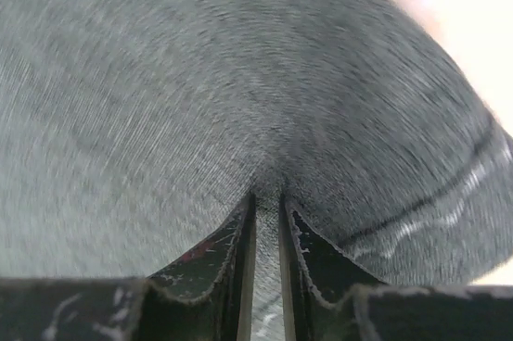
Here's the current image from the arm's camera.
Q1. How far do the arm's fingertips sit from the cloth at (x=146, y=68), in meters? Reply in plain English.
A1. 0.064 m in a straight line.

